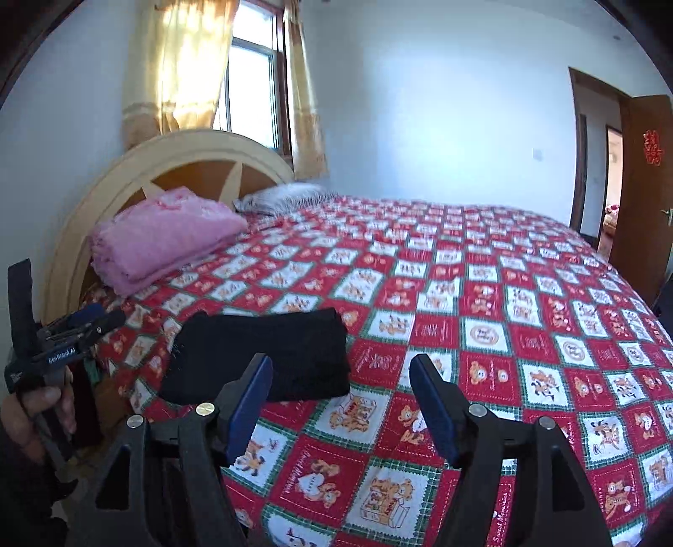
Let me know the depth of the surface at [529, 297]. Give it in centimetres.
46.6 centimetres
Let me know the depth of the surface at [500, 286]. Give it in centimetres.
51.3 centimetres
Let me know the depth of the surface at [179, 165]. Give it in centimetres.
96.8 centimetres
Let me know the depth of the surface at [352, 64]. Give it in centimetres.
182.1 centimetres
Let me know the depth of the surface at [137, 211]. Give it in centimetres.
66.6 centimetres
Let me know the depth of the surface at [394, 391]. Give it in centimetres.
30.8 centimetres
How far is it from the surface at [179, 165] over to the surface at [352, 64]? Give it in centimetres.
199.2 centimetres
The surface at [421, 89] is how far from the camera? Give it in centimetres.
176.6 centimetres
